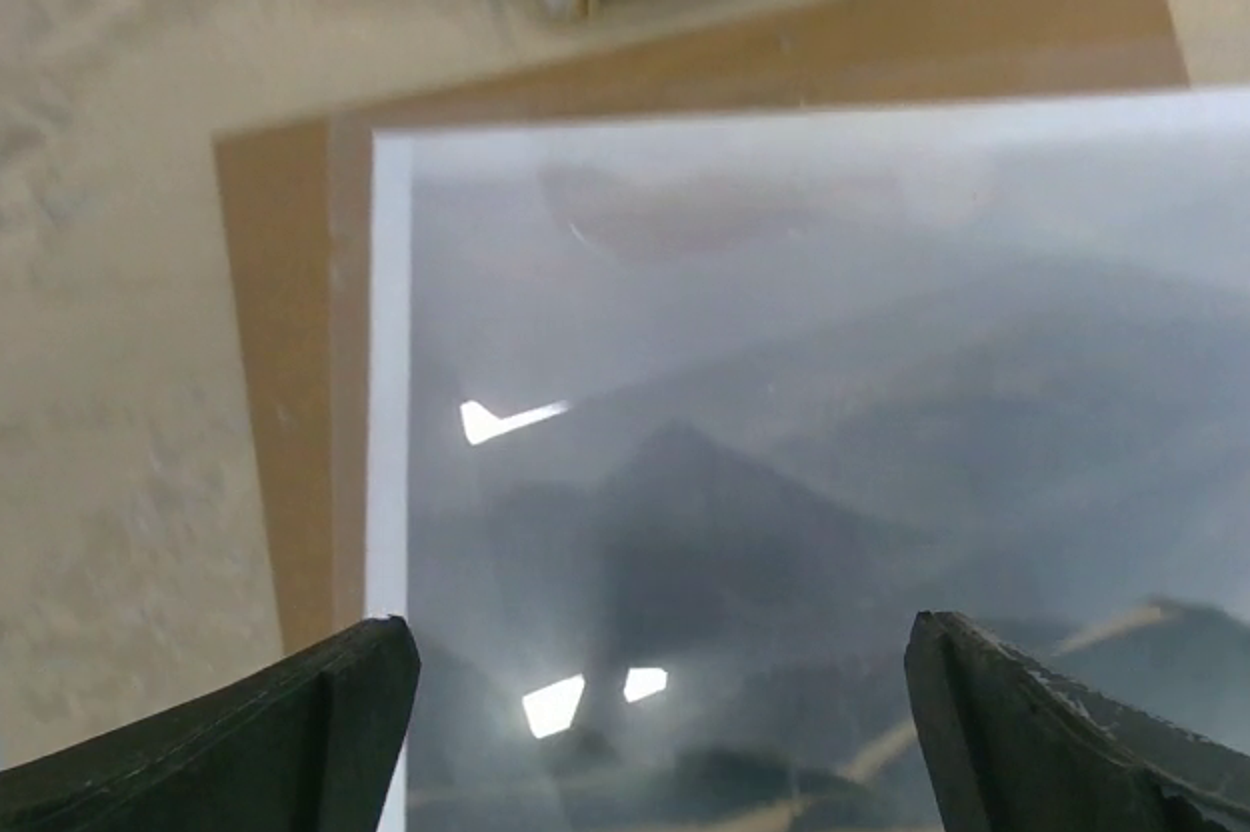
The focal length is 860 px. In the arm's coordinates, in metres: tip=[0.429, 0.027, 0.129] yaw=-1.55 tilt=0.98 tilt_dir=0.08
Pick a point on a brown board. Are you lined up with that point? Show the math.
Brown board: at (279, 301)
Spot straight below the gripper: (715, 627)
Error right in the picture ≈ -0.138 m
Error up in the picture ≈ 0.102 m
Picture right, in the arm's axes = (cos(yaw), sin(yaw)) = (cos(-1.55), sin(-1.55)) = (0.021, -1.000)
Picture up, in the arm's axes = (-sin(yaw), cos(yaw)) = (1.000, 0.021)
Move = error right * picture right + error up * picture up = -0.138 * (0.021, -1.000) + 0.102 * (1.000, 0.021) = (0.099, 0.140) m
New position = tip + move = (0.429, 0.027) + (0.099, 0.140) = (0.528, 0.167) m
Length of the move = sqrt(0.099^2 + 0.140^2) = 0.171 m
Lined up (within 0.02 m)? 0.171 >= 0.02, so no
